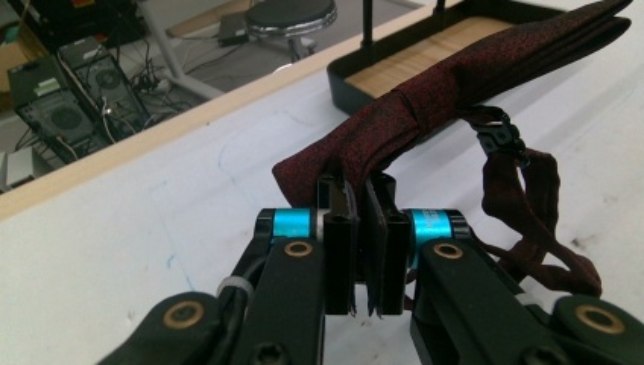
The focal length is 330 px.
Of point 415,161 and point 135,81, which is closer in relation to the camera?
point 415,161

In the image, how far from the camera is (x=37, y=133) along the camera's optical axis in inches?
42.24

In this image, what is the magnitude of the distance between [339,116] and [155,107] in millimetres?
1562

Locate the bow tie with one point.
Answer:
(447, 92)

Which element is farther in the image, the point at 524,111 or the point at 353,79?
the point at 353,79

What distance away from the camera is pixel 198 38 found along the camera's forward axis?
2185 mm

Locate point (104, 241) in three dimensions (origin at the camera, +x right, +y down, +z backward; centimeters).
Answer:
(-13.9, 3.7, -20.9)

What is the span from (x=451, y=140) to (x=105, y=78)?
1.457 m

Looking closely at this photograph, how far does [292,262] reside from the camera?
64 millimetres

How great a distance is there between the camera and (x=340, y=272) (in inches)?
3.17

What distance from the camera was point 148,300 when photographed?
175 mm

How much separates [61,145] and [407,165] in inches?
51.80

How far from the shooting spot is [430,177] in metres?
0.208

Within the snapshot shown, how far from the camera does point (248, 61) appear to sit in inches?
72.46

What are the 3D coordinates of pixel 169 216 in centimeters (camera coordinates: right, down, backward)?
(-10.0, 2.2, -21.5)

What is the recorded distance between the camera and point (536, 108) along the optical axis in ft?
0.788

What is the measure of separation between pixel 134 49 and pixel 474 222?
2.558 metres

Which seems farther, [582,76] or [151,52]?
[151,52]
